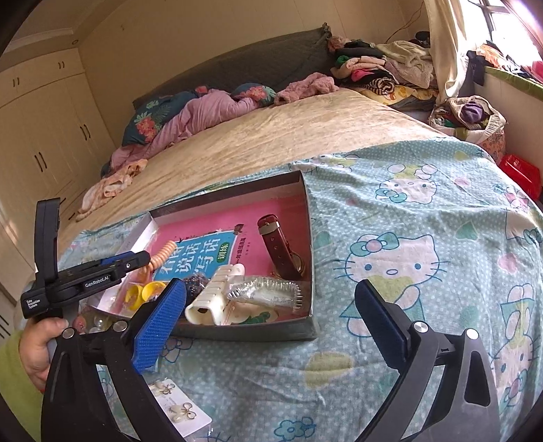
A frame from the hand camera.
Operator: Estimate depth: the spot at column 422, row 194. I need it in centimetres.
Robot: 23.3
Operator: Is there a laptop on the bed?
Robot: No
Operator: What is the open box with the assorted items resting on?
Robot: The open box is on the bed, on top of the cartoon-patterned sheet.
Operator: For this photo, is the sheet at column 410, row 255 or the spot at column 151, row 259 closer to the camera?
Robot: sheet at column 410, row 255
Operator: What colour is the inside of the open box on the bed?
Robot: Pink
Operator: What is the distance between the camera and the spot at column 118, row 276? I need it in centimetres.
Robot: 16.1
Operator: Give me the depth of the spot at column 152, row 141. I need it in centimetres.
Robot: 127.1
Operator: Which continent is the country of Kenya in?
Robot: Kenya is in Africa.
